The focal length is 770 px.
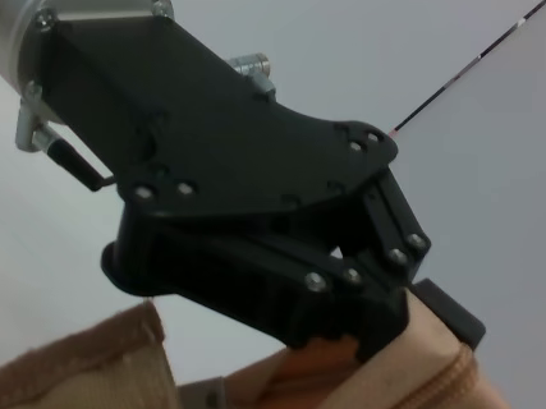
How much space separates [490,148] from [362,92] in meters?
0.152

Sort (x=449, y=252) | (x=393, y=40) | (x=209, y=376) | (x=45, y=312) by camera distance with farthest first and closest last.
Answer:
(x=393, y=40) → (x=449, y=252) → (x=209, y=376) → (x=45, y=312)

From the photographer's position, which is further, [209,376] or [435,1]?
[435,1]

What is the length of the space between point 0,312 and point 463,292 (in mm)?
346

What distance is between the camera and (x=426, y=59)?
0.751 m

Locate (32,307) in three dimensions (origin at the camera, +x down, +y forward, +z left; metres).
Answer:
(0.062, 0.466, 0.144)

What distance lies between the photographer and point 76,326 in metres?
0.480

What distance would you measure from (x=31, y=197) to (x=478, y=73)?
44.0 cm

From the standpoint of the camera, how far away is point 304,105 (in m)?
0.783

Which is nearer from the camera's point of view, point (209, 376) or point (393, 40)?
point (209, 376)

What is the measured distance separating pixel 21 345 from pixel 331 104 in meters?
0.434

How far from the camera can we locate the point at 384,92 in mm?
772

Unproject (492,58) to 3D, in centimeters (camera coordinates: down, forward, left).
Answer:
(-13.9, 73.8, -20.8)

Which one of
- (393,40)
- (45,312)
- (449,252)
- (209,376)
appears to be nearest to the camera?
(45,312)

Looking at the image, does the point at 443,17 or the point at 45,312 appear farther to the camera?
the point at 443,17

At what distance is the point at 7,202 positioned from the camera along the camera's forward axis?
1.654 ft

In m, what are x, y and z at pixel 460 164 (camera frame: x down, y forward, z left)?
(-0.036, 0.695, -0.167)

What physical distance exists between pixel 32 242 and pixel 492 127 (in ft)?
1.333

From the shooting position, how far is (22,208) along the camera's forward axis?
20.10 inches

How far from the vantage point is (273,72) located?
0.759m

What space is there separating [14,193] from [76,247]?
54mm

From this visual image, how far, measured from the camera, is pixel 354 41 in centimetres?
73.8

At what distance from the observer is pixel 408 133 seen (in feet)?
2.567
